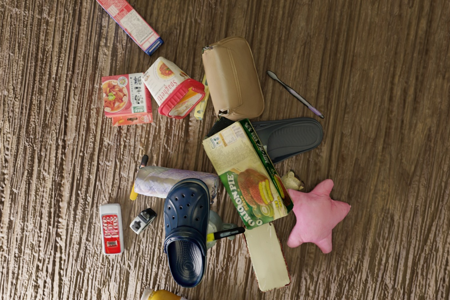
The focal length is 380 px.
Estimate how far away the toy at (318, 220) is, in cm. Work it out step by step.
Edge pixels: (326, 179), (326, 253)
Actual span parallel to the image plane ~ 18.4 cm
Apparent span = 253 - 179 = 74 px
Depth = focal length * actual span / apparent span = 380 * 18.4 / 74 = 94.5 cm
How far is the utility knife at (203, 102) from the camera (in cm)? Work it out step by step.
Edge pixels: (206, 75), (195, 117)
Actual span parallel to the image plane ~ 11.4 cm
Apparent span = sqrt((206 - 195)**2 + (117 - 75)**2) = 43 px
Depth = focal length * actual span / apparent span = 380 * 11.4 / 43 = 100.7 cm
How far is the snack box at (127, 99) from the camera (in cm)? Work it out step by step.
Edge pixels: (124, 74), (129, 124)
Actual span parallel to the image plane ~ 13.2 cm
Apparent span = sqrt((129 - 124)**2 + (124 - 74)**2) = 50 px
Depth = focal length * actual span / apparent span = 380 * 13.2 / 50 = 100.3 cm
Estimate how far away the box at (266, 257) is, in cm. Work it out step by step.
Edge pixels: (258, 226), (276, 288)
Actual span parallel to the image plane ~ 16.2 cm
Apparent span = sqrt((276 - 258)**2 + (288 - 226)**2) = 65 px
Depth = focal length * actual span / apparent span = 380 * 16.2 / 65 = 94.7 cm
